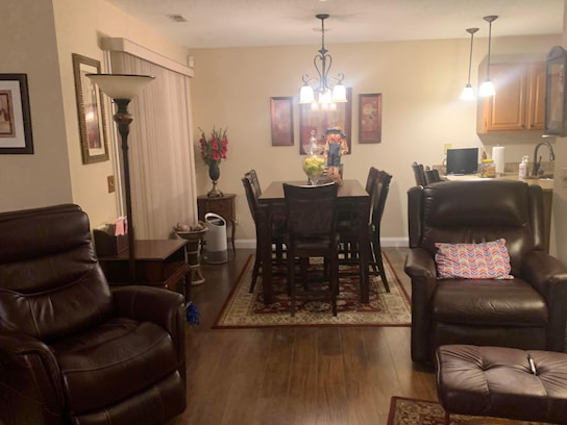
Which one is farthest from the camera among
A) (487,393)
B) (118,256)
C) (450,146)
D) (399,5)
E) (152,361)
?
(450,146)

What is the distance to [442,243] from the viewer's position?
3.33 metres

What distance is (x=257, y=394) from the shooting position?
2.77 metres

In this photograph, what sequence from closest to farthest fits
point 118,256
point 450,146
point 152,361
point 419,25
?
point 152,361 < point 118,256 < point 419,25 < point 450,146

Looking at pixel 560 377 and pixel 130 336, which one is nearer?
pixel 560 377

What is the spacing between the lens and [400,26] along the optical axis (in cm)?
499

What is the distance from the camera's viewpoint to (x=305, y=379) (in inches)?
115

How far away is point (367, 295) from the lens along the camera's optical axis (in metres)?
4.11

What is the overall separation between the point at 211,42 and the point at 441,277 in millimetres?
3929

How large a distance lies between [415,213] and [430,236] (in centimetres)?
20

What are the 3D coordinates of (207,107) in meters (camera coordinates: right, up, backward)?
(-0.94, 1.30, -6.18)

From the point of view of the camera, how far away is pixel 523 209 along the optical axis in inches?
130

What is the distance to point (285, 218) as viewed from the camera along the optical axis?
14.3ft

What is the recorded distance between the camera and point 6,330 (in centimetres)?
226

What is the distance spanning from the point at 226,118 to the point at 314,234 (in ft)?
9.40

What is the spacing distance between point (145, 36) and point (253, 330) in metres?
2.95

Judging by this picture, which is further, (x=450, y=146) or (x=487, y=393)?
(x=450, y=146)

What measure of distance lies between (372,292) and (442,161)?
7.76 ft

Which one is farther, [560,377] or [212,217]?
[212,217]

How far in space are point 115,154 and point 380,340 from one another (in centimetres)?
244

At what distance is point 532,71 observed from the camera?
5419 millimetres

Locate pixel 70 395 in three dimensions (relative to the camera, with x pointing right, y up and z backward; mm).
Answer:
(-886, -761, -2069)

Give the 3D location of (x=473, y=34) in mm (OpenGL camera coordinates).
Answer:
(2154, 2010, -5563)
